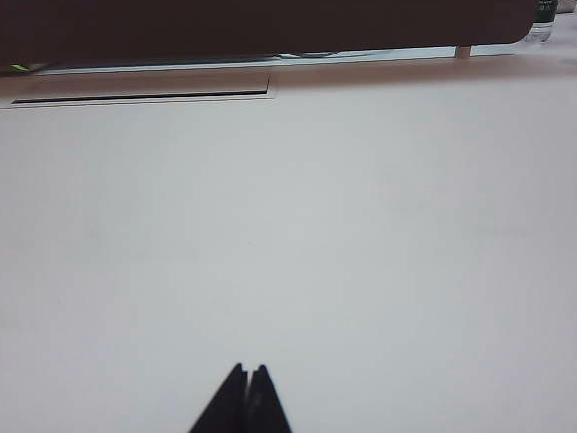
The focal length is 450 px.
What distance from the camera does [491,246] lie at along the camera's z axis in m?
0.341

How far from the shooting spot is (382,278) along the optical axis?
31.7 cm

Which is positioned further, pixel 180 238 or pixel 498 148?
pixel 498 148

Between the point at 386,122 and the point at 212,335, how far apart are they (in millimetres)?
358

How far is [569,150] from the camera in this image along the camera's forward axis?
459mm

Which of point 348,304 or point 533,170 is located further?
point 533,170

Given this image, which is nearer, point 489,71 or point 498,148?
point 498,148

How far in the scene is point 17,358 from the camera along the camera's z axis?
277 millimetres

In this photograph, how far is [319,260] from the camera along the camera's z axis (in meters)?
0.337

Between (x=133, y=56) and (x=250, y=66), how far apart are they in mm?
189

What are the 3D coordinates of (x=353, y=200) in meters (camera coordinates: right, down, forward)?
(0.059, -0.014, 0.402)

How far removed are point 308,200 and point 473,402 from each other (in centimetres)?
21.7

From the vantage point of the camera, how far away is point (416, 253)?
1.110 feet

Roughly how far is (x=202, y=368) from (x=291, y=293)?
3.04 inches

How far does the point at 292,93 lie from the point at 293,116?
0.275 feet

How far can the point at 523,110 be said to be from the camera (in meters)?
0.549

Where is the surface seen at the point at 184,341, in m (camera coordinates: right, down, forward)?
(-0.064, 0.077, 0.281)

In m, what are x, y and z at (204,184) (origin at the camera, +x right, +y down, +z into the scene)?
(-0.081, -0.031, 0.436)

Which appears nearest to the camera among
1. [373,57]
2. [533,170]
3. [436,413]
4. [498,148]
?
[436,413]

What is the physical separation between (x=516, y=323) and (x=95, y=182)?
15.20 inches

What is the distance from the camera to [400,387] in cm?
24.7

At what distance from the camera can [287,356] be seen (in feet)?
0.878

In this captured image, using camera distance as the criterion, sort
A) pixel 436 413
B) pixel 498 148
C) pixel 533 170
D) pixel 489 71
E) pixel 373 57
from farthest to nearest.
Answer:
pixel 373 57, pixel 489 71, pixel 498 148, pixel 533 170, pixel 436 413
